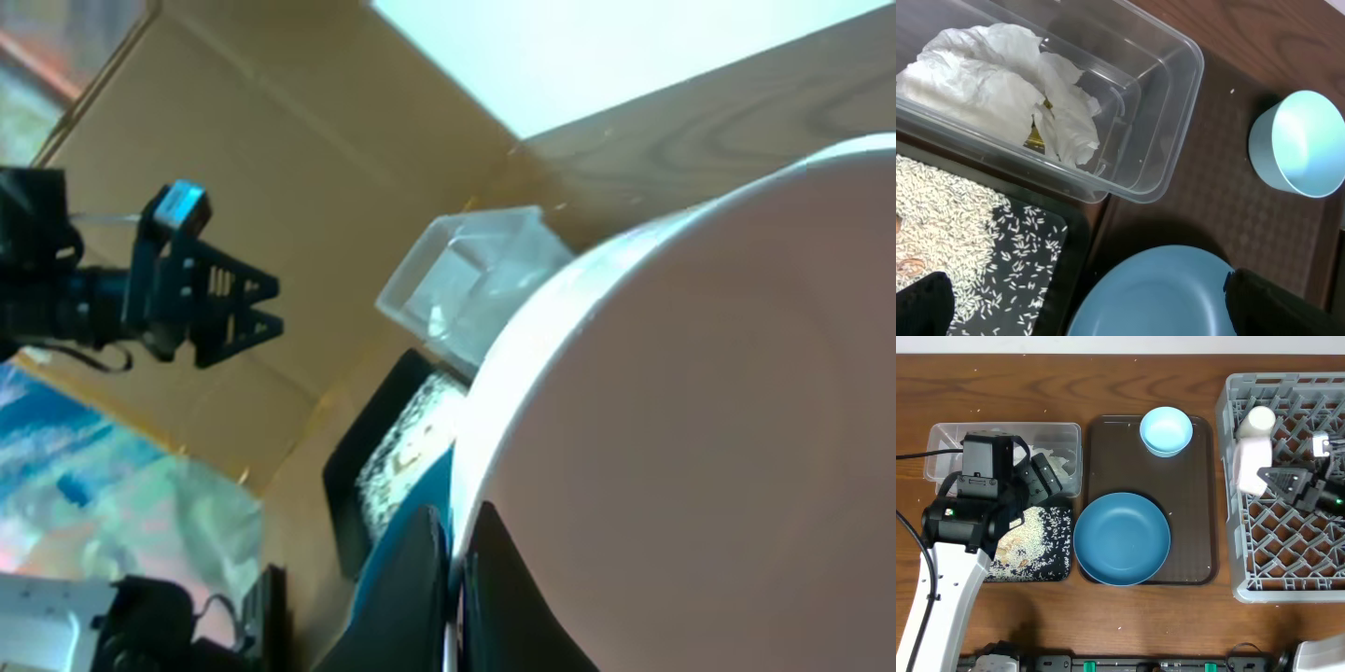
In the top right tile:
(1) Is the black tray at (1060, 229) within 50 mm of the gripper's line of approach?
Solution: No.
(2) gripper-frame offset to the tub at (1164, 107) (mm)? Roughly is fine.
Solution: 66 mm to the right / 6 mm up / 197 mm forward.
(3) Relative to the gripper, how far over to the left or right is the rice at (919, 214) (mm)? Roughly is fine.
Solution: 138 mm to the left.
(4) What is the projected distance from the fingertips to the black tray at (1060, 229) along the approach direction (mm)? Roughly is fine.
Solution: 174 mm.
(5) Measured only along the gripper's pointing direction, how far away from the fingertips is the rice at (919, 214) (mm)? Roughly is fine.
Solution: 149 mm.
